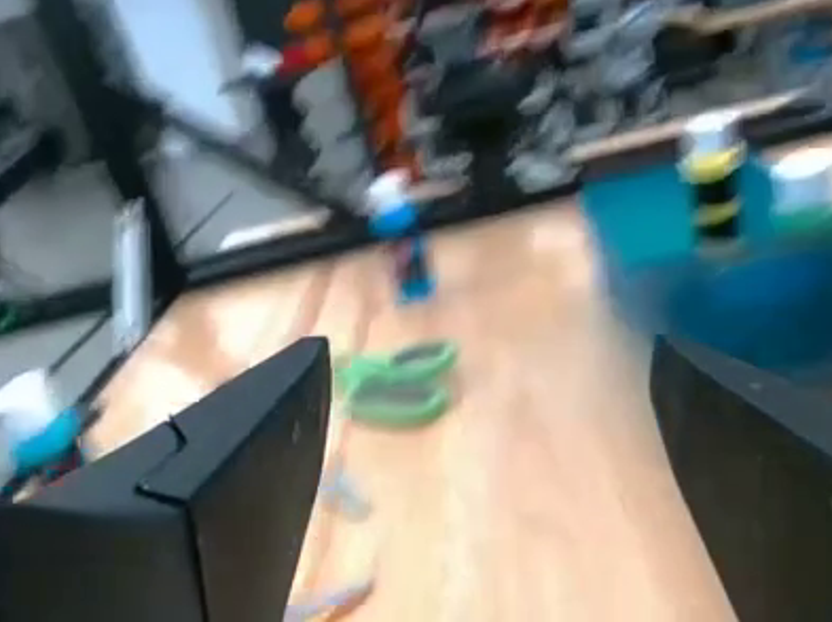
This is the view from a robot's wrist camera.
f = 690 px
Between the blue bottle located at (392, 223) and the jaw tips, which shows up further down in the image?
the jaw tips
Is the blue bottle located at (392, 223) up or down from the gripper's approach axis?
down
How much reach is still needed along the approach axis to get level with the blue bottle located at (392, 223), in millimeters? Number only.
426
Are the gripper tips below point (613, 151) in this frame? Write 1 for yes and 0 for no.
1
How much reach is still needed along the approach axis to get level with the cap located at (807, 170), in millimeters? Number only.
245
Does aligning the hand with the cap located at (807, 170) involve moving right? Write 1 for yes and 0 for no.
1
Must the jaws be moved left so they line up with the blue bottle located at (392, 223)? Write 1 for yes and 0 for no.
1
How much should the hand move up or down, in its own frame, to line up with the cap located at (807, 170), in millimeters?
down 32
